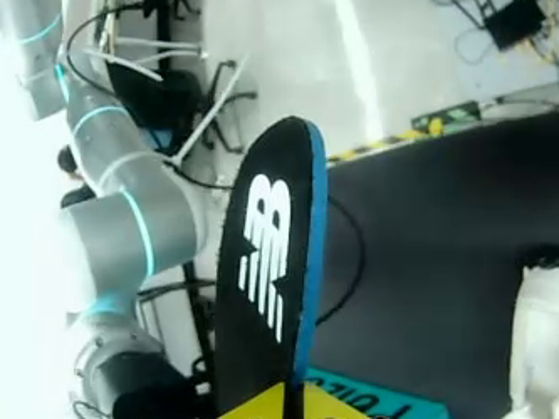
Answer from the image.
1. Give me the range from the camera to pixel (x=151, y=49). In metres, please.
2.873 m.
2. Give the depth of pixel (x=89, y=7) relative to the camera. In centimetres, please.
280.2 cm.
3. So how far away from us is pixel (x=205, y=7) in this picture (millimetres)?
2610 mm.
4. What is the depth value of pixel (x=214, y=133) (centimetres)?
245.6 cm.
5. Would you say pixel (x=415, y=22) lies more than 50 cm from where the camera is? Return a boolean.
True
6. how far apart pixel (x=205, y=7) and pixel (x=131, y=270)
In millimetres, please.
2943 mm.
